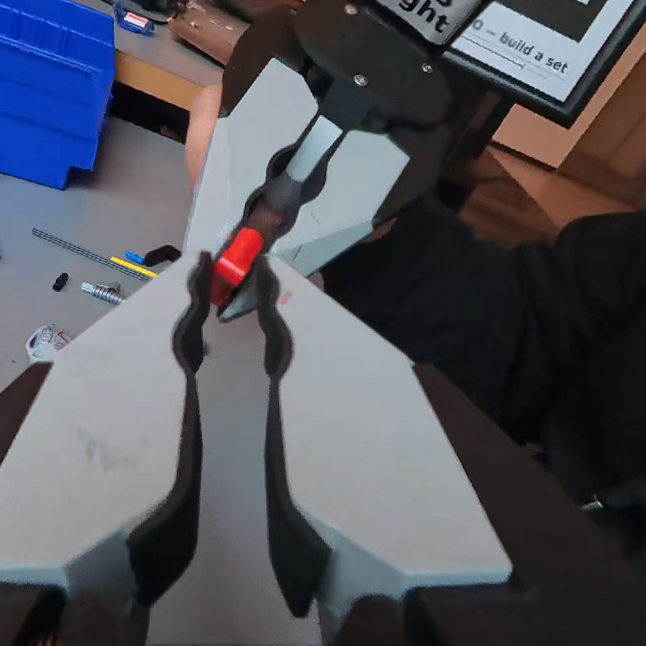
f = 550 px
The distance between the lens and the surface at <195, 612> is 21.7 centimetres.
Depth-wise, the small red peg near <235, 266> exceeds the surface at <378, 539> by 7.6 centimetres.
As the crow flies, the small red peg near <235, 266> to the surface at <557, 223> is 478.3 centimetres.
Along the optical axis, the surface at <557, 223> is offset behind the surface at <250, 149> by 437.1 centimetres.
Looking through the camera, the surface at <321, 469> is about 7.7 centimetres away.
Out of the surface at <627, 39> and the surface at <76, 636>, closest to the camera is the surface at <76, 636>.
